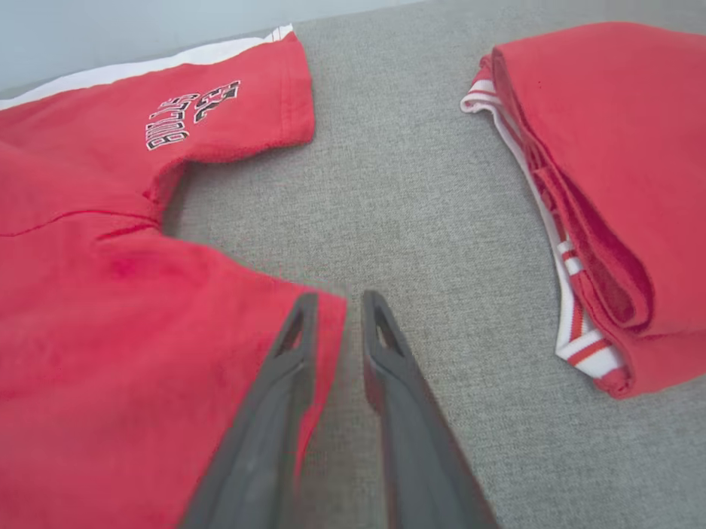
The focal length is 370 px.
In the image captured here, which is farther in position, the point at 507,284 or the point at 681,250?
the point at 507,284

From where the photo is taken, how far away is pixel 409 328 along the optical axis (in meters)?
0.152

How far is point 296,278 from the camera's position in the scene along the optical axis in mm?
167

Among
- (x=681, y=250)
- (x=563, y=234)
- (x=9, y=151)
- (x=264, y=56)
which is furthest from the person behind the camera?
(x=264, y=56)

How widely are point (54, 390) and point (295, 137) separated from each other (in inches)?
6.42

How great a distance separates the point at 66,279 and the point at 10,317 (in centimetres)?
2.9

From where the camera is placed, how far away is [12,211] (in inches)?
7.47

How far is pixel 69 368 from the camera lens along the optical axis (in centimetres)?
14.9

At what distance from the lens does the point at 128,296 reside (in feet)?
0.528

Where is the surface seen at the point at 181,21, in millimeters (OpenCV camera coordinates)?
(-192, -272, 423)

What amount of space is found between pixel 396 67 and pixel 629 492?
9.97 inches

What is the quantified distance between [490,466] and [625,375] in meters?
0.057

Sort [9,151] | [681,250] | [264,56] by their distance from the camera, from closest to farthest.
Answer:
[681,250] → [9,151] → [264,56]

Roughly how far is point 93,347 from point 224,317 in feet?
0.203

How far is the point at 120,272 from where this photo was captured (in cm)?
16.8

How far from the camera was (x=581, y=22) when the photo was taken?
0.880 ft

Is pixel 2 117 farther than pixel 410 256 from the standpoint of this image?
Yes

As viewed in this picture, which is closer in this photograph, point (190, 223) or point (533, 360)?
point (533, 360)

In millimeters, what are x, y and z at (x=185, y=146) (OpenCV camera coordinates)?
(-91, -64, 204)

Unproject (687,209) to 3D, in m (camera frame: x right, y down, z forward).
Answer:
(0.122, -0.020, 0.132)

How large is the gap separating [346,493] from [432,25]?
0.989 ft

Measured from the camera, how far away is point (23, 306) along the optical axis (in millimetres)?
164

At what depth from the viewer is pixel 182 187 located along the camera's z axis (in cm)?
20.2
